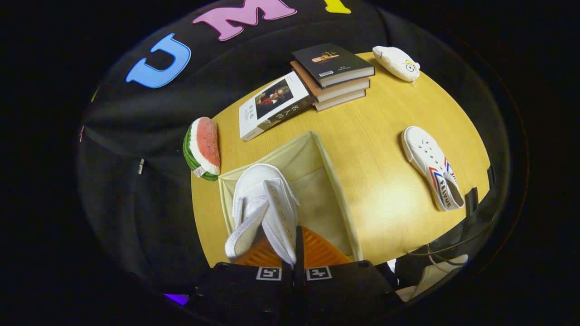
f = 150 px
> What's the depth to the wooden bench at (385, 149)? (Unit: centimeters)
approx. 31.7 cm
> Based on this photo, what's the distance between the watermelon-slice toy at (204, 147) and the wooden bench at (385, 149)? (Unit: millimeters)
approx. 589 mm
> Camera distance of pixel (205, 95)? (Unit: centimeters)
approx. 56.1 cm
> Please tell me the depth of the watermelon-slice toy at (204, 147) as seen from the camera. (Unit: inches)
approx. 19.0 in
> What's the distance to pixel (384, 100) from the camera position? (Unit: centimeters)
approx. 34.1 cm
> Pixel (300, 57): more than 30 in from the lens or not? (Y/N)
N
